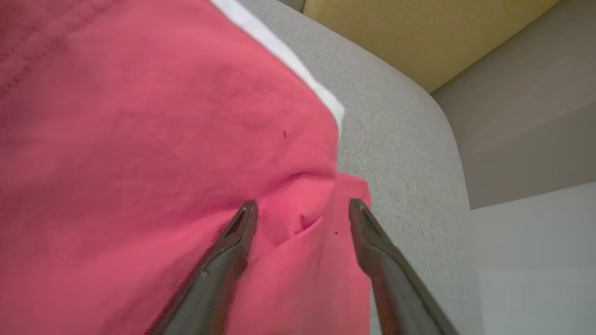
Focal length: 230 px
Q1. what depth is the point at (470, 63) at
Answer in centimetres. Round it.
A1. 36 cm

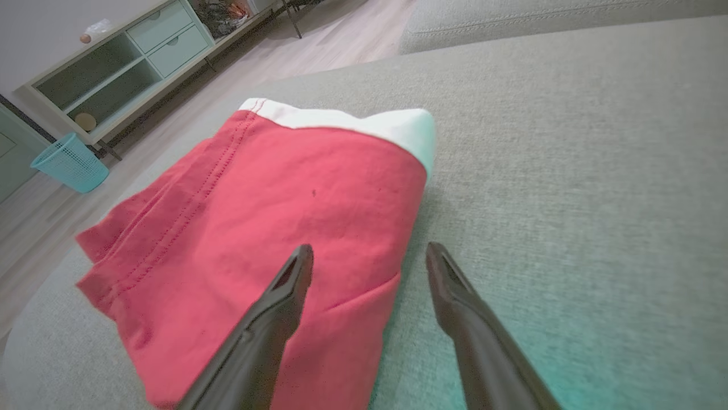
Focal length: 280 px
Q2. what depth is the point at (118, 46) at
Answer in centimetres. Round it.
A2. 153 cm

